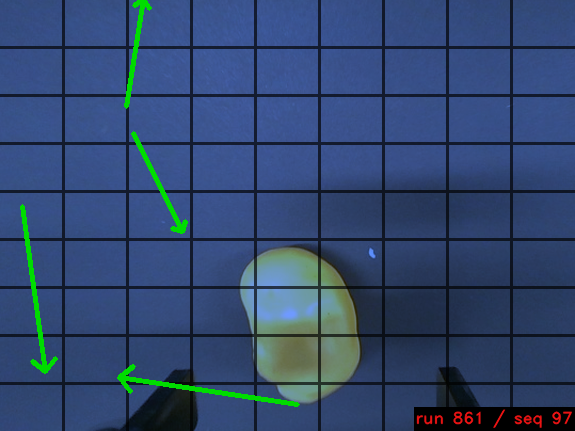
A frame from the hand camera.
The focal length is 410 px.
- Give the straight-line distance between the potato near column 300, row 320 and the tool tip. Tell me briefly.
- The distance separating the potato near column 300, row 320 from the fingertips is 0.060 m.
